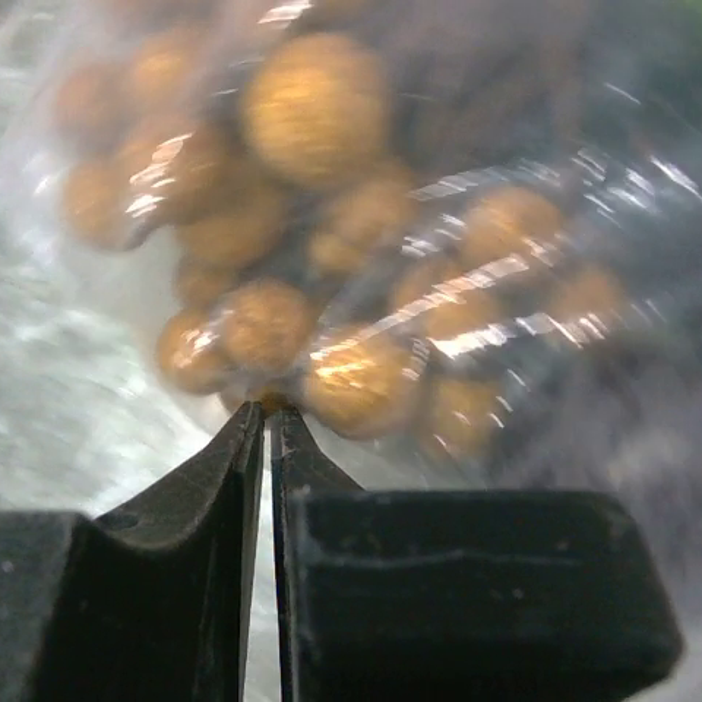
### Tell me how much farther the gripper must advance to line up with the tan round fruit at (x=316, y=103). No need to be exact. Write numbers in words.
Five centimetres.

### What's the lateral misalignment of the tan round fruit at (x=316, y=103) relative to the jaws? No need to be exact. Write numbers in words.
Right by one centimetre.

